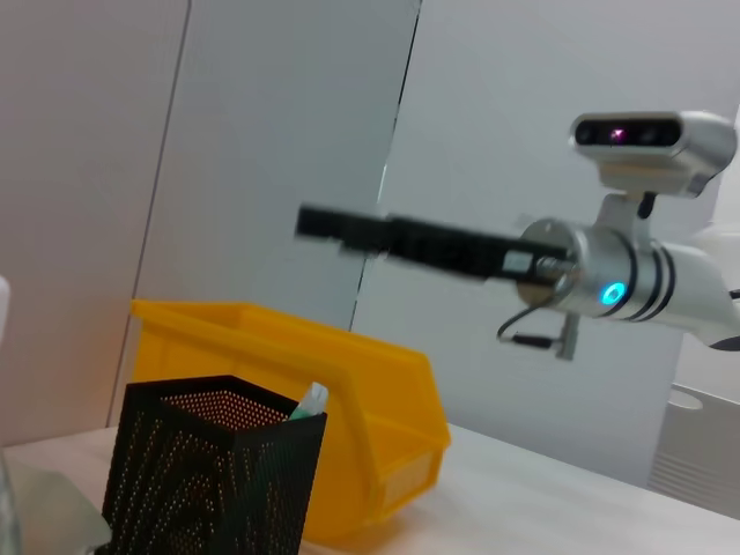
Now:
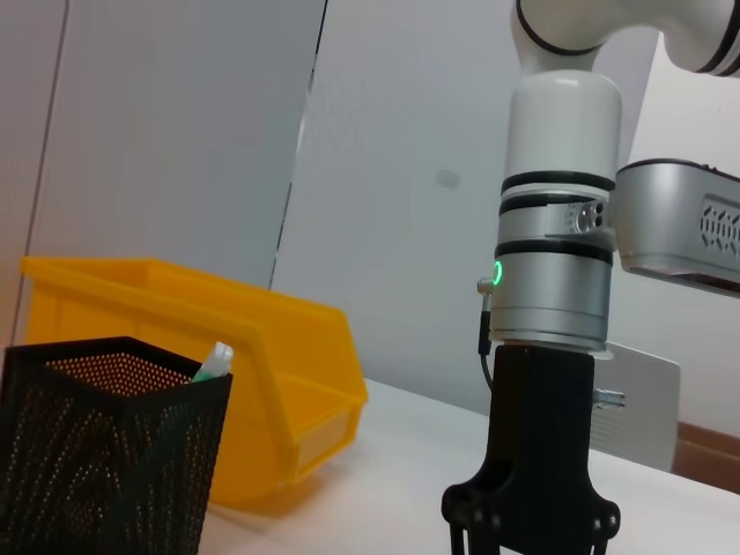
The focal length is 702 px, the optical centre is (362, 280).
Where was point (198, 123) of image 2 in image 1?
[290, 174]
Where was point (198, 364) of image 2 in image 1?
[295, 403]
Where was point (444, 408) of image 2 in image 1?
[527, 455]
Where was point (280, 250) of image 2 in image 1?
[360, 294]
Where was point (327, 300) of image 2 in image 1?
[409, 342]
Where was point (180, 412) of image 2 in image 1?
[279, 447]
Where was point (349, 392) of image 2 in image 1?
[433, 435]
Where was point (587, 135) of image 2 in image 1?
moved
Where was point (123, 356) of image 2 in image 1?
[225, 394]
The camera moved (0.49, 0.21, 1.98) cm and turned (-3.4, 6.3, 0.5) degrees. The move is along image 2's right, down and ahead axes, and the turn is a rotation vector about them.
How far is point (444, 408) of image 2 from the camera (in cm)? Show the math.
Match in image 1: (527, 455)
Lens distortion: small
Corrected for the turn = (527, 455) rotated by (3.4, -6.3, -0.5) degrees = (447, 407)
Disparity in x = 447 - 444 = 3 px, too small to triangulate
Depth ~ 80.4 cm
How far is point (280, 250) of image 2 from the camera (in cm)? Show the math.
Match in image 1: (360, 294)
Lens distortion: small
Corrected for the turn = (360, 294) rotated by (3.4, -6.3, -0.5) degrees = (282, 253)
Disparity in y = 253 - 250 = 3 px, too small to triangulate
Depth ~ 92.8 cm
